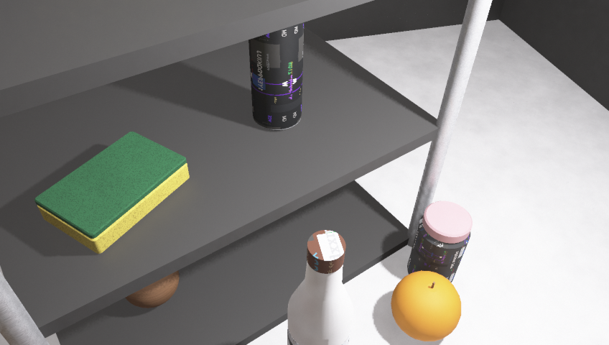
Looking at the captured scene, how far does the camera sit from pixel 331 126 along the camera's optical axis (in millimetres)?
539

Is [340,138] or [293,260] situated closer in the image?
[340,138]

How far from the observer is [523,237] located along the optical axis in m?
0.70

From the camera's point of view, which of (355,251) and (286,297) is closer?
(286,297)

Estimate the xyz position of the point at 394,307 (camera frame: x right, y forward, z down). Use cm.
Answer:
(10.2, 56.3, 15.3)

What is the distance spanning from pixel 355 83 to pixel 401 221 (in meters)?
0.22

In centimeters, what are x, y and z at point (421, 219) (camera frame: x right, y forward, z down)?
(14.0, 59.4, 5.6)

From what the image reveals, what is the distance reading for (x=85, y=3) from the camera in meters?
0.32

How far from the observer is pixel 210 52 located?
642 mm

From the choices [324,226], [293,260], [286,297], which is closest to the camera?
[286,297]

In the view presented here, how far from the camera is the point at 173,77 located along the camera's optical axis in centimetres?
59.9

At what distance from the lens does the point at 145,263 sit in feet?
1.32

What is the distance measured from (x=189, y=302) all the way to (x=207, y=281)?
0.116 feet

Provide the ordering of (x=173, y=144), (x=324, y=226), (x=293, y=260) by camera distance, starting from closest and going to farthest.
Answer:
(x=173, y=144), (x=293, y=260), (x=324, y=226)

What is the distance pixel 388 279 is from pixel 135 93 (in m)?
0.39

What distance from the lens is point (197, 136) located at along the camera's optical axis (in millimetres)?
520

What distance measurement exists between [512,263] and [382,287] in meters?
0.18

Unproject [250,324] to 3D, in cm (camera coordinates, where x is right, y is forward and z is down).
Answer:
(-6.2, 57.4, 17.5)

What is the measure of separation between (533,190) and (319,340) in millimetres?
491

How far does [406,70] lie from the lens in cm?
100.5

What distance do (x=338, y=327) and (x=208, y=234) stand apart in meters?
0.14

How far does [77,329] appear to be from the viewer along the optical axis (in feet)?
1.85
